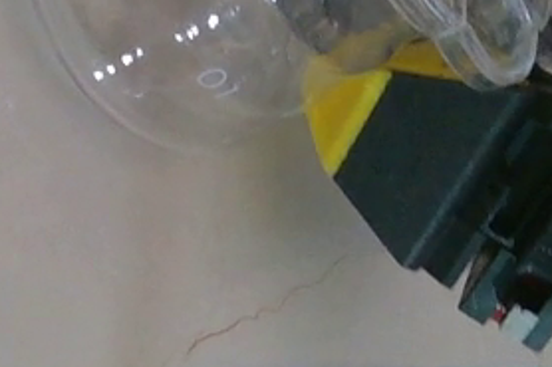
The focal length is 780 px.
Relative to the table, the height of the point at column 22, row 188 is 0 centimeters.
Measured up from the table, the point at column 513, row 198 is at 8 centimeters.
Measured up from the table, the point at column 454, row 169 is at 7 centimeters.
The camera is 16 centimeters above the table.
